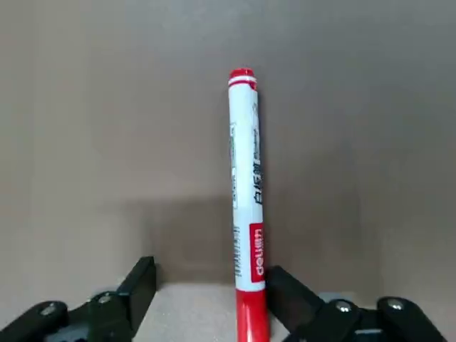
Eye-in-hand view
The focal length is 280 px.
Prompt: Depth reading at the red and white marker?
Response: About 139 millimetres.

